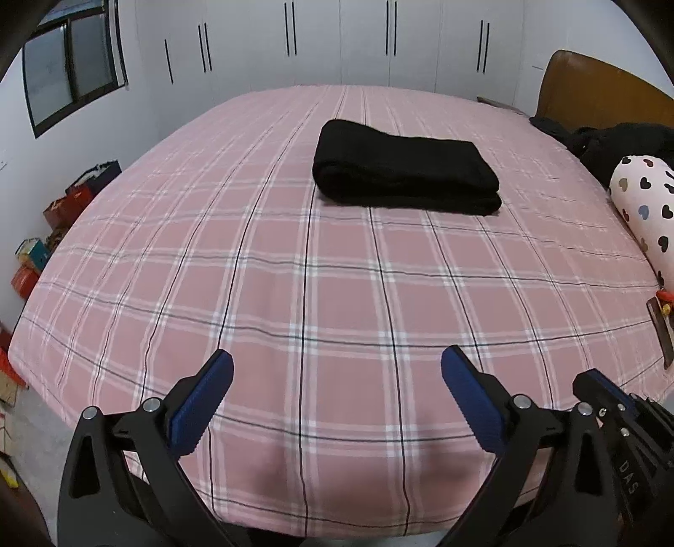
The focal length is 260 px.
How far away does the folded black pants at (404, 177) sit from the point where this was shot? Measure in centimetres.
32.9 centimetres
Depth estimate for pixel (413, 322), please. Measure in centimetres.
21.9 centimetres
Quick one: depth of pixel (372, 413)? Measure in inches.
6.6 inches
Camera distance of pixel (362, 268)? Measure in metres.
0.259 metres
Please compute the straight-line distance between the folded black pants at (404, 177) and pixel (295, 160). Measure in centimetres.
20.9 centimetres
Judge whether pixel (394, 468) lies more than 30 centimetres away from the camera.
no
